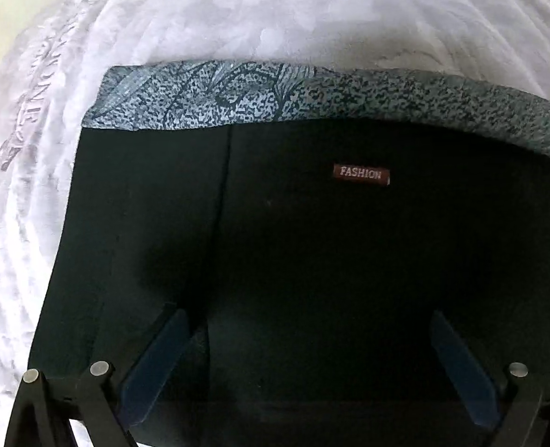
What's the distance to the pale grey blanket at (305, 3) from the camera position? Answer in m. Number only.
0.124
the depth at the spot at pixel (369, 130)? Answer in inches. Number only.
4.8
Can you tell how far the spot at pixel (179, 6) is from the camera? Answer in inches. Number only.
5.6
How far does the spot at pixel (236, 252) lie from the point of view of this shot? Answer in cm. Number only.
12.9
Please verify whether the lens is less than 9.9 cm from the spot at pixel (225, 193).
no
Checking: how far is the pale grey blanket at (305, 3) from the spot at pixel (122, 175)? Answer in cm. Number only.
14.7
